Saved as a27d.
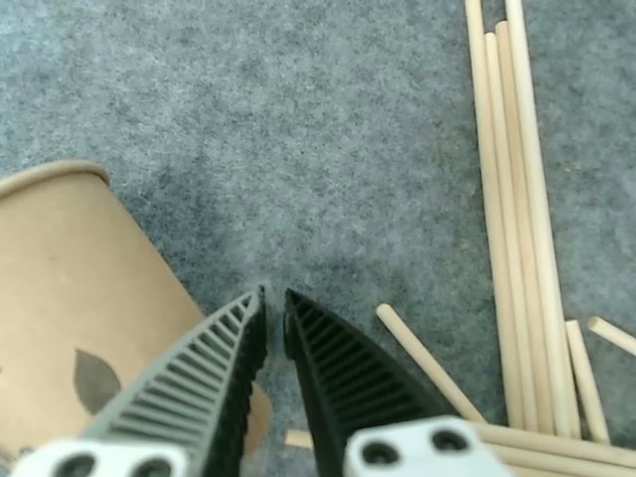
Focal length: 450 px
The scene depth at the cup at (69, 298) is 4 in.
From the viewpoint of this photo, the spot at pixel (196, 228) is 6 in away.
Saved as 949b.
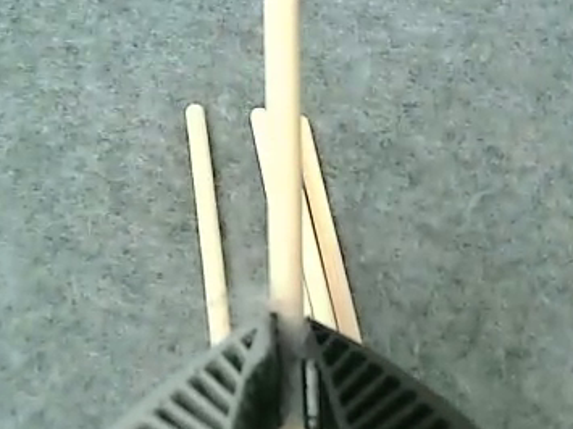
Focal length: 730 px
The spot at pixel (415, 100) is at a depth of 9 in.
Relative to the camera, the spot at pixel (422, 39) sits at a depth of 10 in.
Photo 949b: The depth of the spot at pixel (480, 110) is 9 in.
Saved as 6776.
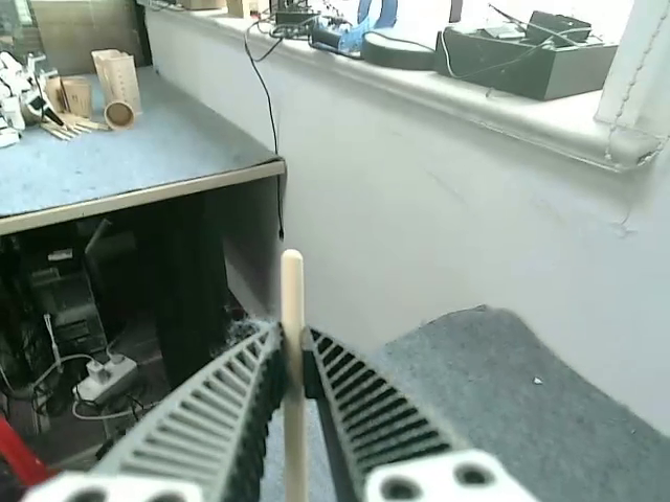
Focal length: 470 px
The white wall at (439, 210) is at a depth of 27 in.
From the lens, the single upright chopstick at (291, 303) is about 5 in away.
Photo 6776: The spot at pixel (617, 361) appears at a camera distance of 21 in.
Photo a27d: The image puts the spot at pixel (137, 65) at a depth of 7 in.
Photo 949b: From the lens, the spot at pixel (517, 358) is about 8 in away.
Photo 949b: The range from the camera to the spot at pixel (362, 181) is 9 in.
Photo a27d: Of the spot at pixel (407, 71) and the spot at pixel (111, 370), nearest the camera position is the spot at pixel (111, 370).
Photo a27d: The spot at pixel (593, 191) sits 7 in from the camera.
